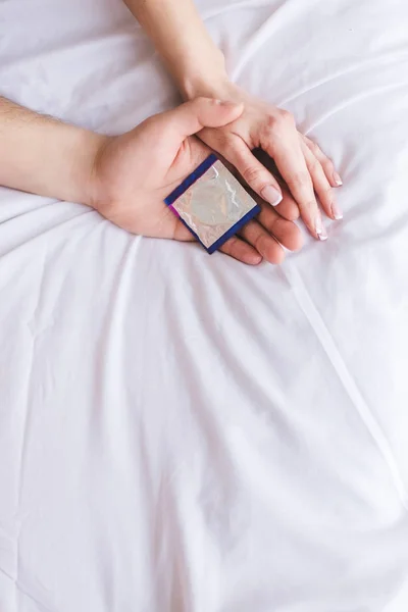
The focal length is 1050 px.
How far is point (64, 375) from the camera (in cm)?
72.3
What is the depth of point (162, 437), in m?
0.703
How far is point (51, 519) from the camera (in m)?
0.690
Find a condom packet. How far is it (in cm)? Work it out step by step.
Location: (212, 204)
Endpoints: (193, 171), (231, 237)
Apparent size = √((231 - 193)² + (237 - 171)²) = 76 px
True size ≈ 5.6 cm
Depth = focal length · true size / apparent size = 1050 · 5.6 / 76 = 77.4 cm
